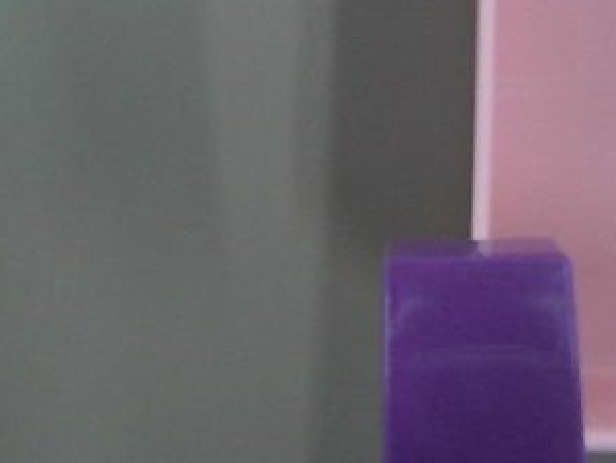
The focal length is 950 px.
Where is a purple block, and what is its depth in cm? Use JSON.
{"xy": [484, 375], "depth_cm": 12.7}
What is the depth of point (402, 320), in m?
0.129
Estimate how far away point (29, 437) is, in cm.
32.6
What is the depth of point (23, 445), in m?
0.325
